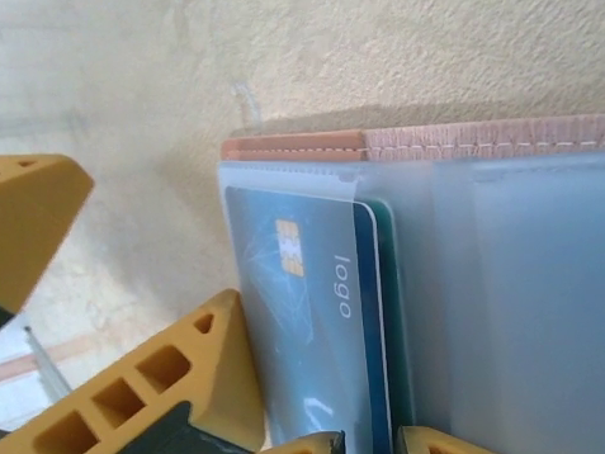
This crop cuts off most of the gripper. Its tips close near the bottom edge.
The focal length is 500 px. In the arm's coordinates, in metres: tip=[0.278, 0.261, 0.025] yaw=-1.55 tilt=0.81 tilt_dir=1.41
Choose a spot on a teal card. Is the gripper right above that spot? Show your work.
Teal card: at (395, 312)
Spot straight below the gripper: (375, 449)
Error right in the image ≈ 0.002 m
Error up in the image ≈ 0.028 m
Image right, in the arm's axes = (cos(yaw), sin(yaw)) = (cos(-1.55), sin(-1.55)) = (0.021, -1.000)
Image up, in the arm's axes = (-sin(yaw), cos(yaw)) = (1.000, 0.021)
Move = error right * image right + error up * image up = 0.002 * (0.021, -1.000) + 0.028 * (1.000, 0.021) = (0.028, -0.001) m
New position = tip + move = (0.278, 0.261) + (0.028, -0.001) = (0.306, 0.260) m
Distance to move = sqrt(0.028^2 + (-0.001)^2) = 0.028 m
Lined up (within 0.02 m)? 0.028 >= 0.02, so no
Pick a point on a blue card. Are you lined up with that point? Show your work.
Blue card: at (308, 337)
Spot straight below the gripper: (375, 449)
Error right in the image ≈ -0.021 m
Error up in the image ≈ 0.015 m
Image right, in the arm's axes = (cos(yaw), sin(yaw)) = (cos(-1.55), sin(-1.55)) = (0.021, -1.000)
Image up, in the arm's axes = (-sin(yaw), cos(yaw)) = (1.000, 0.021)
Move = error right * image right + error up * image up = -0.021 * (0.021, -1.000) + 0.015 * (1.000, 0.021) = (0.015, 0.021) m
New position = tip + move = (0.278, 0.261) + (0.015, 0.021) = (0.293, 0.282) m
Distance to move = sqrt(0.015^2 + 0.021^2) = 0.026 m
Lined up (within 0.02 m)? 0.026 >= 0.02, so no
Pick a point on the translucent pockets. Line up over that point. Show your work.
Translucent pockets: at (600, 350)
Spot straight below the gripper: (375, 449)
Error right in the image ≈ 0.035 m
Error up in the image ≈ 0.032 m
Image right, in the arm's axes = (cos(yaw), sin(yaw)) = (cos(-1.55), sin(-1.55)) = (0.021, -1.000)
Image up, in the arm's axes = (-sin(yaw), cos(yaw)) = (1.000, 0.021)
Move = error right * image right + error up * image up = 0.035 * (0.021, -1.000) + 0.032 * (1.000, 0.021) = (0.033, -0.034) m
New position = tip + move = (0.278, 0.261) + (0.033, -0.034) = (0.311, 0.227) m
Distance to move = sqrt(0.033^2 + (-0.034)^2) = 0.047 m
Lined up to begin with (within 0.02 m)? 0.047 >= 0.02, so no
